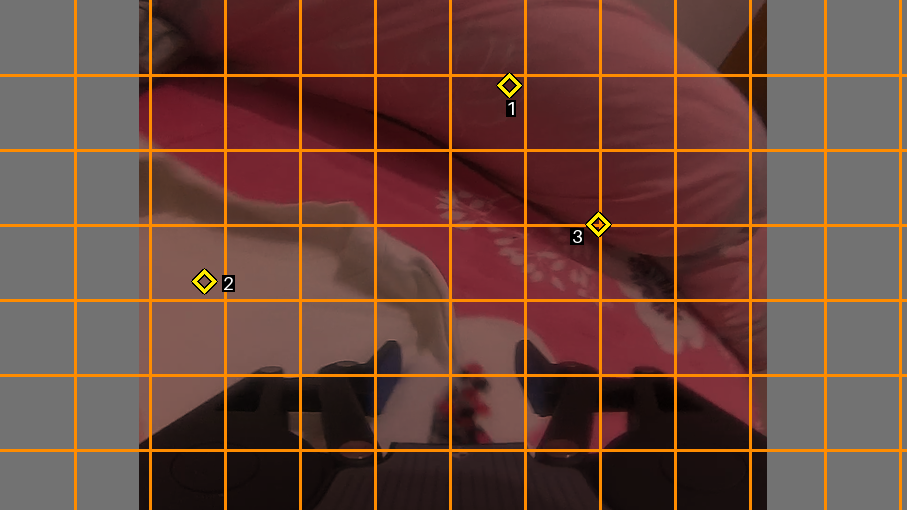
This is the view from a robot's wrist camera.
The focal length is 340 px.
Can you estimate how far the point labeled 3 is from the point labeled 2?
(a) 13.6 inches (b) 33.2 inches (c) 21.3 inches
a
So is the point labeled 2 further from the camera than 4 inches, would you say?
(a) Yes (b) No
a
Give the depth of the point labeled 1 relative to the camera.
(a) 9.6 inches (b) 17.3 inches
a
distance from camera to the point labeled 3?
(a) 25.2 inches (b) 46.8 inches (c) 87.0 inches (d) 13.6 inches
d
